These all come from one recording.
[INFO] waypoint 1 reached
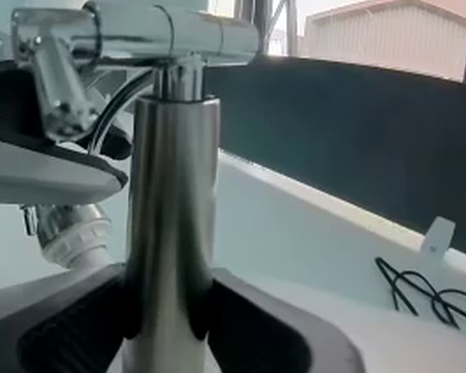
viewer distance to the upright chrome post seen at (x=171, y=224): 3.1 inches
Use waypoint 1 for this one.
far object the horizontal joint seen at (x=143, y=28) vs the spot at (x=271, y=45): the spot at (x=271, y=45)
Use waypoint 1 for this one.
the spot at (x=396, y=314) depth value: 11.6 inches
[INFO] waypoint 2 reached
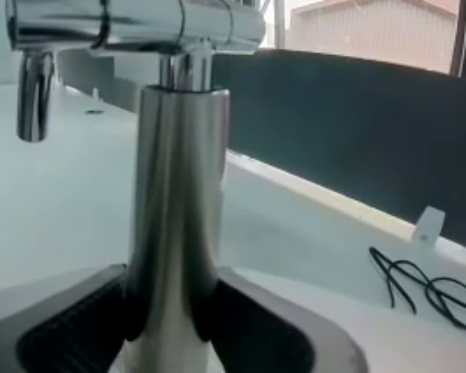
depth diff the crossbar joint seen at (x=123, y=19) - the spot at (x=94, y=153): -19.8 inches
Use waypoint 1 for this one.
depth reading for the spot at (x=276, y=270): 13.8 inches
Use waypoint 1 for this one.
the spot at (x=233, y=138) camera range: 25.3 inches
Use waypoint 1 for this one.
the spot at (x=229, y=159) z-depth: 27.0 inches
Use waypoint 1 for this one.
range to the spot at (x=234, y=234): 16.1 inches
